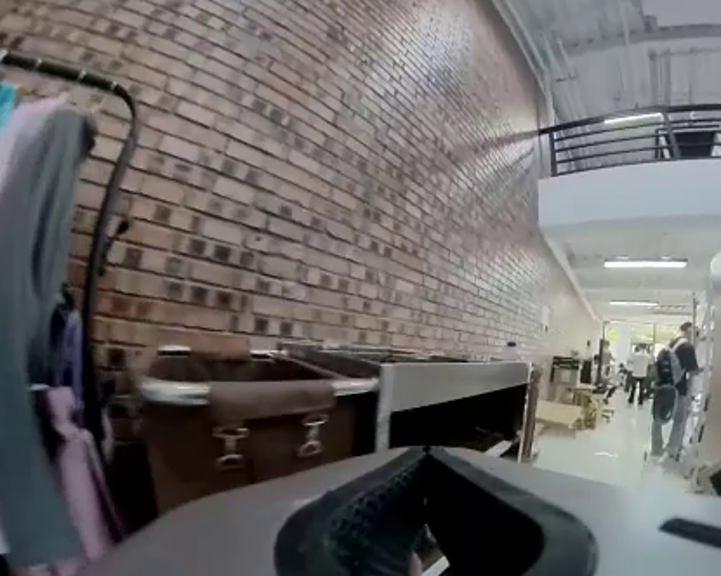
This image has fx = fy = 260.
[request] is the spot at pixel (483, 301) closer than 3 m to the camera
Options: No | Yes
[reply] Yes
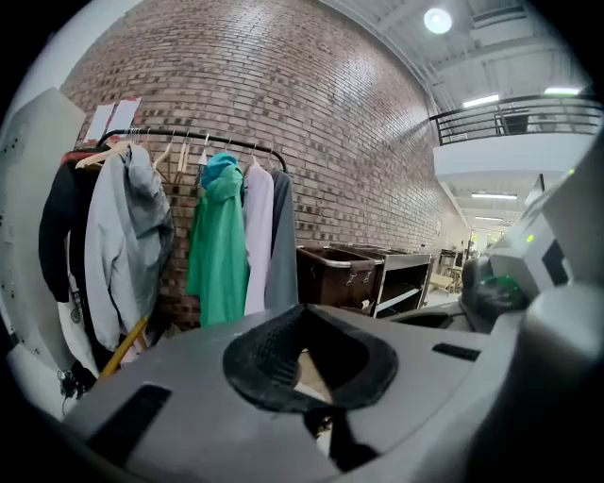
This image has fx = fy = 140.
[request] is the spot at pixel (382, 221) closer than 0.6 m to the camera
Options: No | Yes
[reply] No
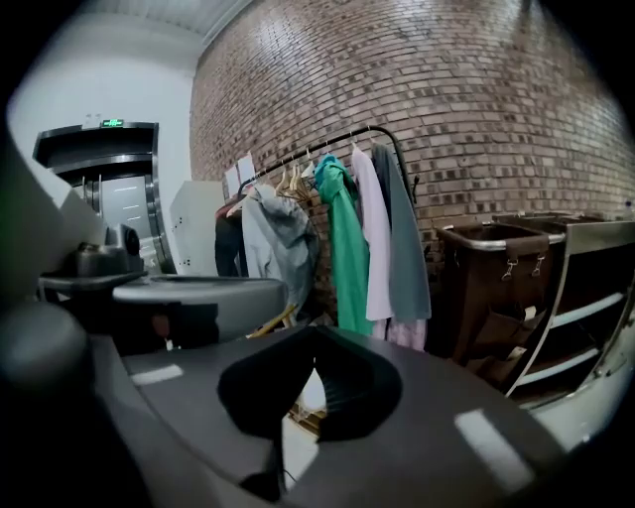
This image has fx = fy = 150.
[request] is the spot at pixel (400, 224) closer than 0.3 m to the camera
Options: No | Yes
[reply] No
